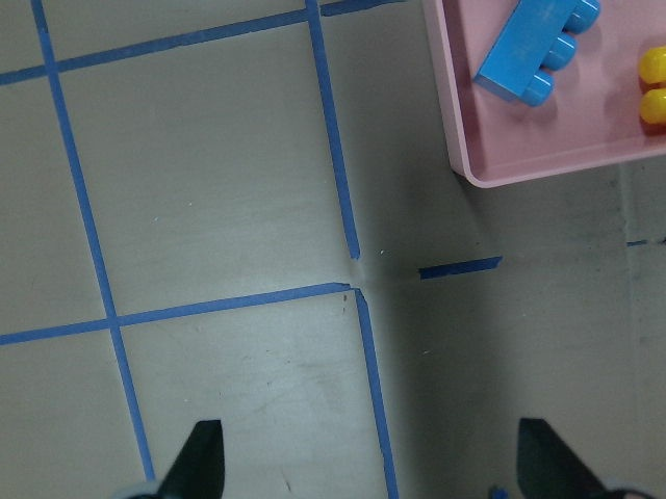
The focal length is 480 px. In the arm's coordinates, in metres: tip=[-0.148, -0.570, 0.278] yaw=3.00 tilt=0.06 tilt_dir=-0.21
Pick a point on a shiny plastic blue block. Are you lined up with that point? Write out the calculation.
Shiny plastic blue block: at (533, 42)
Going straight down, the gripper lands at: (370, 280)
Error right in the picture ≈ 0.129 m
Error up in the picture ≈ 0.192 m
Picture right, in the arm's axes = (cos(yaw), sin(yaw)) = (cos(3.00), sin(3.00)) = (-0.990, 0.141)
Picture up, in the arm's axes = (-sin(yaw), cos(yaw)) = (-0.141, -0.990)
Move = error right × picture right + error up × picture up = 0.129 × (-0.990, 0.141) + 0.192 × (-0.141, -0.990) = (-0.155, -0.172) m
New position = tip + move = (-0.148, -0.570) + (-0.155, -0.172) = (-0.303, -0.742) m
Distance to move = √((-0.155)² + (-0.172)²) = 0.232 m
Lined up (within 0.02 m)? 0.232 ≥ 0.02, so no
